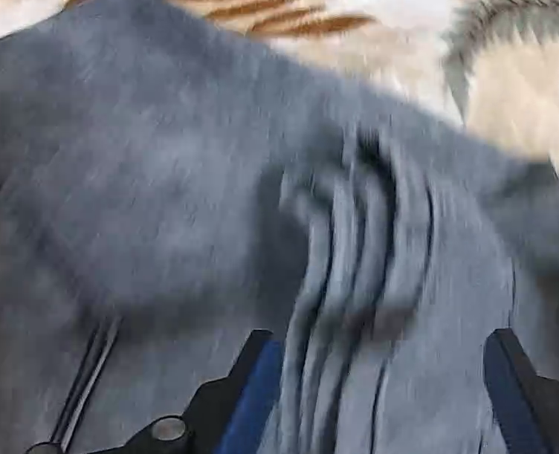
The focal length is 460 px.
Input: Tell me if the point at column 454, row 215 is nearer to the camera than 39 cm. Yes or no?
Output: Yes.
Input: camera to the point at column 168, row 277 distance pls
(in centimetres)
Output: Looks like 14 cm.
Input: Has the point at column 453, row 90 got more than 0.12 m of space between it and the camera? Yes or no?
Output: Yes.
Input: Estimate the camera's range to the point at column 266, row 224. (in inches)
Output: Its depth is about 6 in.
